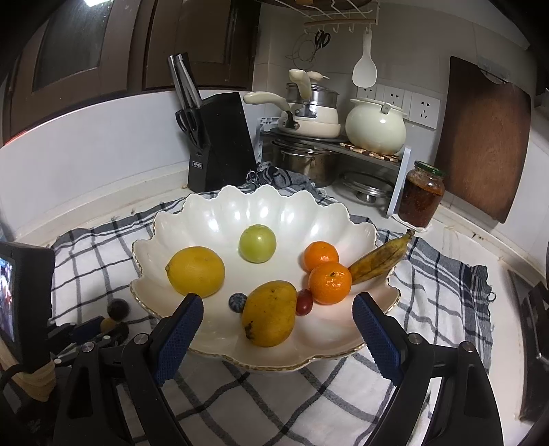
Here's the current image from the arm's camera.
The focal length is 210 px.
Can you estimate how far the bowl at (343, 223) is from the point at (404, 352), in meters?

Approximately 0.247m

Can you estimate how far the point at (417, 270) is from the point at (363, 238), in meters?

Approximately 0.130m

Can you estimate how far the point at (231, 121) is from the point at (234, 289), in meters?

Approximately 0.349m

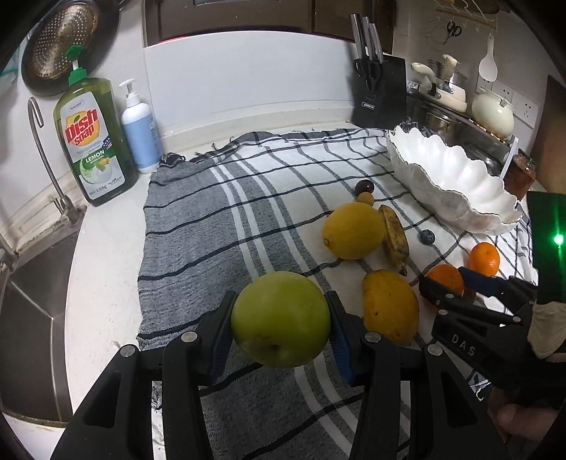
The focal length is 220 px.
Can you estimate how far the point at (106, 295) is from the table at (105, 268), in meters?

Approximately 0.042m

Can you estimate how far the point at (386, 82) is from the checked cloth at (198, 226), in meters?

Approximately 0.529m

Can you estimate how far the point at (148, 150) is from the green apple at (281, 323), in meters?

Approximately 0.387m

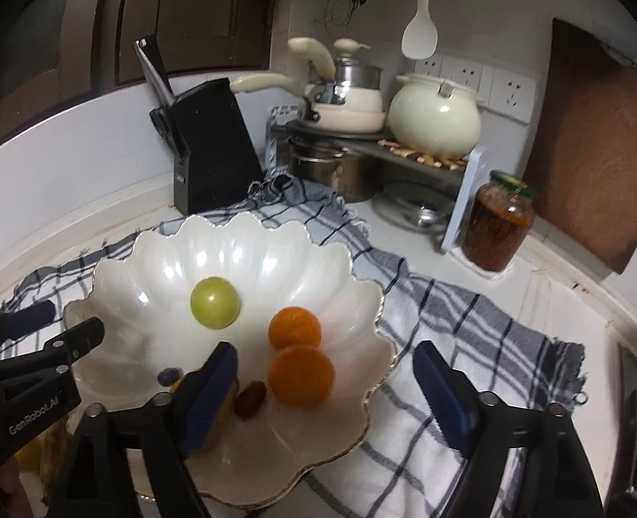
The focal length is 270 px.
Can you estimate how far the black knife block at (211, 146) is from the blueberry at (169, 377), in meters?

Approximately 0.340m

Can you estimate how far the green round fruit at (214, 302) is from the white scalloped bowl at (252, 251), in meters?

Approximately 0.087m

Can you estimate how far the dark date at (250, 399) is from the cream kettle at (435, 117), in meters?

Approximately 0.413m

